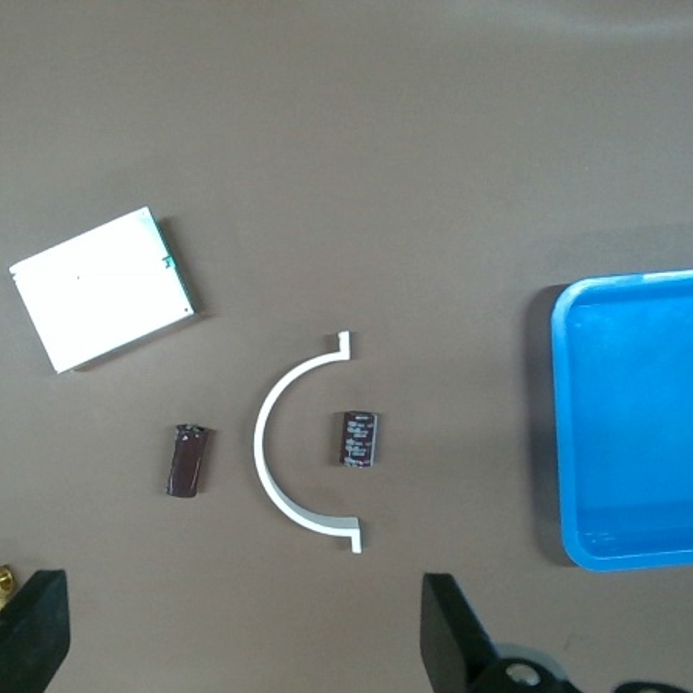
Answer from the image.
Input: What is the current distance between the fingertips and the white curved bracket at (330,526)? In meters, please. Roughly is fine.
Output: Distance is 0.39 m.
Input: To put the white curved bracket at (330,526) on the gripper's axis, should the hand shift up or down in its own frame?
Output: Move down.
